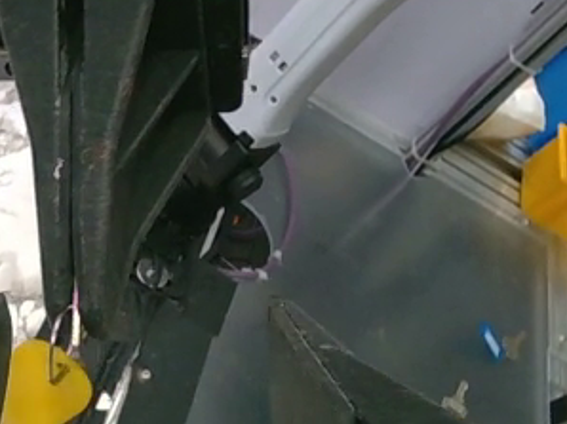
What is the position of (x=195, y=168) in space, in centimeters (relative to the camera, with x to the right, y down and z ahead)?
(-7.5, -3.7, 62.4)

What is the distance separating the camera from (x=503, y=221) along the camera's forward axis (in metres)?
1.00

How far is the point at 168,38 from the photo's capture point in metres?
0.19

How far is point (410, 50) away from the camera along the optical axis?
894 mm

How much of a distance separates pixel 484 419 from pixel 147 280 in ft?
1.25

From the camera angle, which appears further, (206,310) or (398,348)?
(398,348)

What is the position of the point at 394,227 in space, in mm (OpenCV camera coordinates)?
(124, 18, 884)

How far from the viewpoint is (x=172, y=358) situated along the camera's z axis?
0.63m

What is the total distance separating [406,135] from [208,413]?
48.6cm

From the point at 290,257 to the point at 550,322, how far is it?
0.36 m

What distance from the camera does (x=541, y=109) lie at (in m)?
1.07

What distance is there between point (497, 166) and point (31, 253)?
686 mm

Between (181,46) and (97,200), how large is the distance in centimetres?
5.5

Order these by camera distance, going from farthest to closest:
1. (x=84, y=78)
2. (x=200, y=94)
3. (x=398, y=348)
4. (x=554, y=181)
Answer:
(x=554, y=181), (x=398, y=348), (x=200, y=94), (x=84, y=78)

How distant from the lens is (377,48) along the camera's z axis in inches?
35.41

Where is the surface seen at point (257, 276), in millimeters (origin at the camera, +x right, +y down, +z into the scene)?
(-26, 63, 729)

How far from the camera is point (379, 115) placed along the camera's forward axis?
0.96 m

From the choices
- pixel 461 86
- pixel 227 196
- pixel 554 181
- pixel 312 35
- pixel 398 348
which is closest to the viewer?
pixel 312 35

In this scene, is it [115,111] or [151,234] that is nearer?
[115,111]

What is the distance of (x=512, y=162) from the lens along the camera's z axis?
1094 millimetres

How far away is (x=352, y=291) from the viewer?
0.79 meters

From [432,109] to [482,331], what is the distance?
0.27 metres
